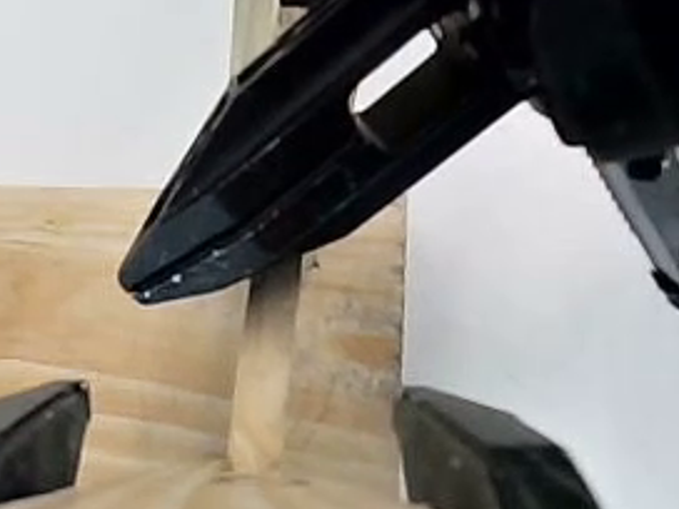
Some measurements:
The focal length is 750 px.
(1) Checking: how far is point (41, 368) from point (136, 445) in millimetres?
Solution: 40
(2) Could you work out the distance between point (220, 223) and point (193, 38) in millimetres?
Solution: 193
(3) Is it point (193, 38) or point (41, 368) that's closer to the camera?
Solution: point (41, 368)
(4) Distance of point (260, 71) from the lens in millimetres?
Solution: 145
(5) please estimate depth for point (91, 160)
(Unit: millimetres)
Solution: 294
